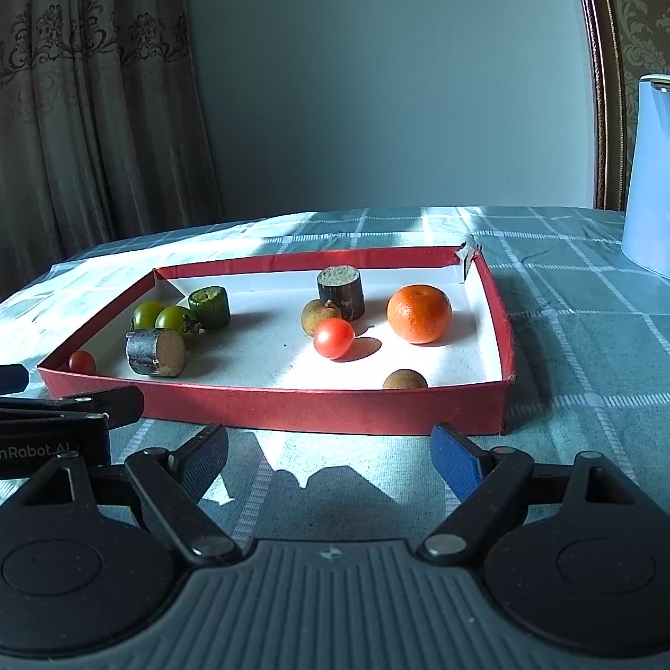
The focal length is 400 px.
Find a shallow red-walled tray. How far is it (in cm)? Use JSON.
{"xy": [334, 408], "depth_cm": 19.1}
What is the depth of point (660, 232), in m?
0.313
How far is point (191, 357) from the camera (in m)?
0.287
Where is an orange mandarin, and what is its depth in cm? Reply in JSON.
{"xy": [419, 314], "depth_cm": 25.4}
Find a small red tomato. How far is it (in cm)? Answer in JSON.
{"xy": [82, 361], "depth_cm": 26.4}
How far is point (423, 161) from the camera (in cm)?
101.8
